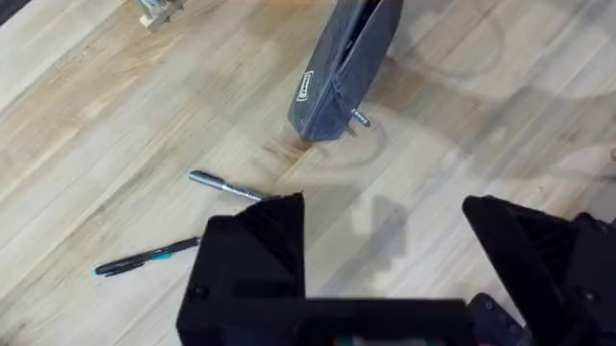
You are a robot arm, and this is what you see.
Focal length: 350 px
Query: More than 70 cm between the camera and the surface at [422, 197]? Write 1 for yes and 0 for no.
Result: 0
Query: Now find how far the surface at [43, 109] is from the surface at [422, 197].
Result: They're about 50.8 cm apart.
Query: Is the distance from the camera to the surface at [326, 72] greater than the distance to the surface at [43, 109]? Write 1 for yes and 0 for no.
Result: 0
